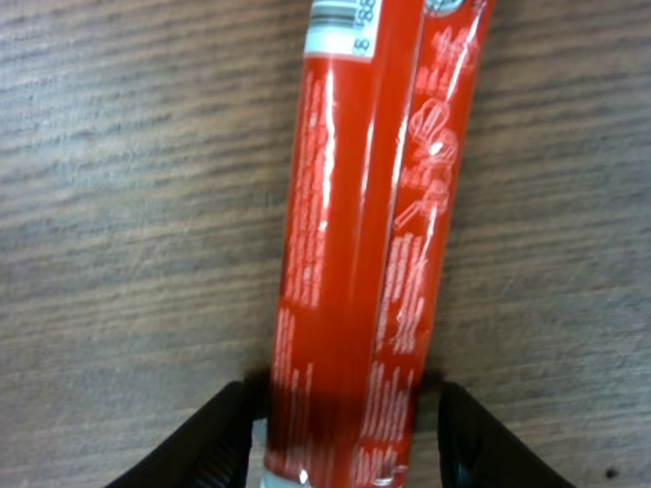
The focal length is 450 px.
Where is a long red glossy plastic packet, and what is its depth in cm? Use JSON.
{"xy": [395, 39], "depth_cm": 6.8}
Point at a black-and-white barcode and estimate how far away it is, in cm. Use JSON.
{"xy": [343, 22], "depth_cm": 6.9}
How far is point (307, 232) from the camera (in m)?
0.077
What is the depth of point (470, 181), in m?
0.086
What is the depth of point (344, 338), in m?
0.079
